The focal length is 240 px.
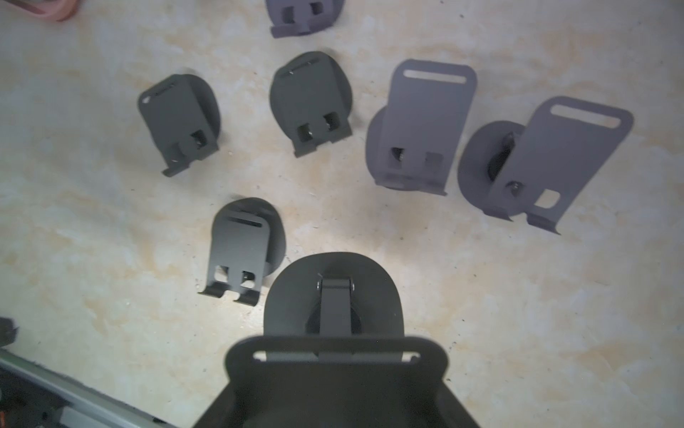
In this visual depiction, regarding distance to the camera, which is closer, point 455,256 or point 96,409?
point 455,256

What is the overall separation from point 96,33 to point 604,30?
0.512 m

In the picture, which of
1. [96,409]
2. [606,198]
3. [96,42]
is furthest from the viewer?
[96,409]

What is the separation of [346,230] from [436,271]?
0.099 metres

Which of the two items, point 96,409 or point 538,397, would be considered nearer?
point 538,397

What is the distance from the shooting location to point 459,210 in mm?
238

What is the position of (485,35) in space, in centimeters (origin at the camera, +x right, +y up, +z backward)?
(14.1, 17.0, -22.8)

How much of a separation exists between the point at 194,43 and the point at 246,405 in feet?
1.056

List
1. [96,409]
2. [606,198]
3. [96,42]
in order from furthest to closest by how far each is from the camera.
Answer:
[96,409] > [96,42] > [606,198]

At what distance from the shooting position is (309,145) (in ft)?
0.733

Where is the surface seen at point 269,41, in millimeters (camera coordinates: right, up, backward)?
(-70, 179, -248)

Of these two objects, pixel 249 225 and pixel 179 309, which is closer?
pixel 249 225

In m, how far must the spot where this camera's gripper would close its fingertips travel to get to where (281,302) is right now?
0.057

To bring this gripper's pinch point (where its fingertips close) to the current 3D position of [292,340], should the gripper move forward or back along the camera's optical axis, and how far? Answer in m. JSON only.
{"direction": "back", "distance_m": 0.028}

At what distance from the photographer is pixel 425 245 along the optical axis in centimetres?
24.3

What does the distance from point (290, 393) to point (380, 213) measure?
7.67 inches

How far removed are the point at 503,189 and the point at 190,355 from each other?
354 mm

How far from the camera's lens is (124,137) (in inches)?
10.58

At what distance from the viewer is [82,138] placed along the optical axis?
27.3cm

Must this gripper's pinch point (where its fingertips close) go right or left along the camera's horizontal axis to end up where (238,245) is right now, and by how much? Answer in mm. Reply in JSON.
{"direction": "left", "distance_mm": 101}

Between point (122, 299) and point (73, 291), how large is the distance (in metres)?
0.064

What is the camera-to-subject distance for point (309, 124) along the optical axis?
0.231 metres

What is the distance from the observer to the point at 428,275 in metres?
0.244

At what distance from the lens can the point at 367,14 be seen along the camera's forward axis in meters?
0.237

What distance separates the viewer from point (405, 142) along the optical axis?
18.6 cm

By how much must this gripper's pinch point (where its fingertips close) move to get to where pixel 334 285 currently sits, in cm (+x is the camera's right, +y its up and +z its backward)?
(-0.2, 2.1, -3.4)

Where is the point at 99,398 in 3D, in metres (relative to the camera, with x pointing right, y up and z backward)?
(-0.288, -0.193, -0.289)
